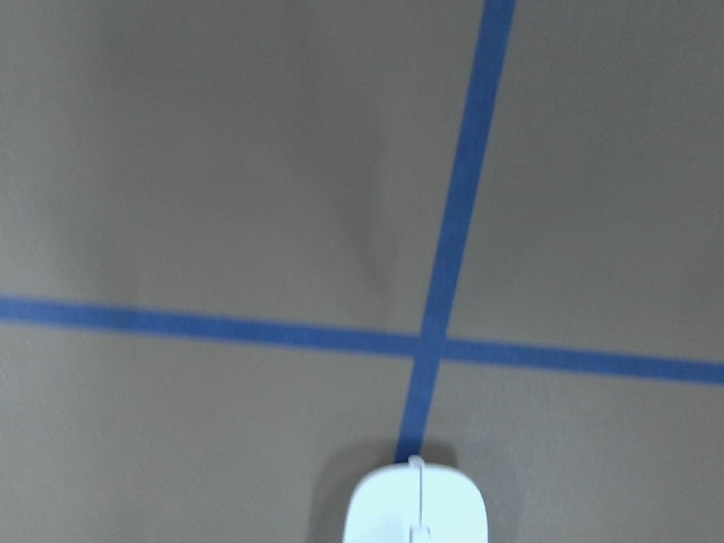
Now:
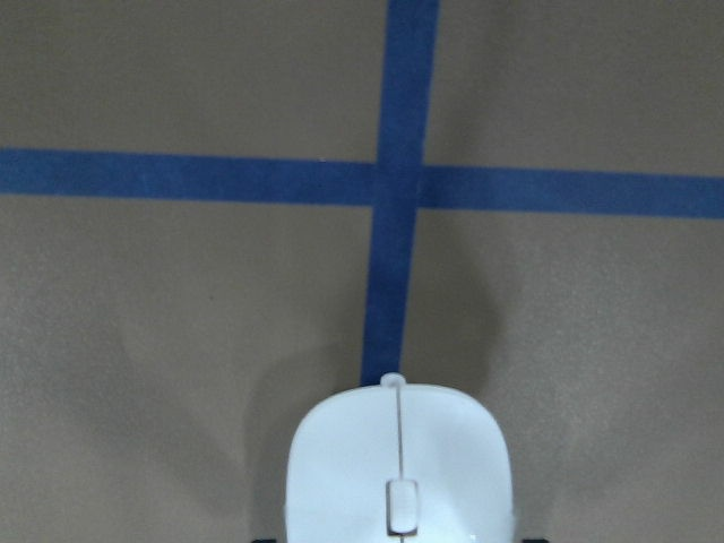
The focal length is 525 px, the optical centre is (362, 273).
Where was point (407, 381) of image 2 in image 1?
[425, 462]
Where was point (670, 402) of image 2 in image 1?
[589, 486]
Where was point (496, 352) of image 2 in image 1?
[480, 447]
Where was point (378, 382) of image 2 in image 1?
[406, 461]
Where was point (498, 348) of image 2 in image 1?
[482, 445]
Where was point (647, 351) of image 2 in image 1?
[575, 452]
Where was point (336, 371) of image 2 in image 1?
[380, 453]
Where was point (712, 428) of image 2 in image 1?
[616, 505]
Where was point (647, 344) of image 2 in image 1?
[575, 448]
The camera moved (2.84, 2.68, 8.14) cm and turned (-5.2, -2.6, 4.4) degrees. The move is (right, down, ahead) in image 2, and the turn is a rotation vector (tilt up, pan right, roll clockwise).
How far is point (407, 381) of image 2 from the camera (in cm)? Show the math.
Match in image 1: (425, 462)
Lens distortion: small
Corrected for the turn = (425, 462) rotated by (5.2, 2.6, -4.4) degrees = (460, 405)
Parallax in x = 460 - 407 = 53 px
Pixels from centre = 460 - 362 = 98 px
Depth = (focal length × move right - pixels from centre × move ahead) / parallax = (525 × 2.84 - 98 × 8.14) / 53 = (1491 - 797.72) / 53 = 693.28 / 53 = 13.1 cm
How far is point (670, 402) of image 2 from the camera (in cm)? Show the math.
Match in image 1: (589, 486)
Lens distortion: small
Corrected for the turn = (589, 486) rotated by (5.2, 2.6, -4.4) degrees = (624, 418)
Parallax in x = 624 - 670 = -46 px
Pixels from centre = 624 - 362 = 262 px
Depth = (focal length × move right - pixels from centre × move ahead) / parallax = (525 × 2.84 - 262 × 8.14) / (-46) = (1491 - 2132.68) / (-46) = -641.68 / (-46) = 13.9 cm
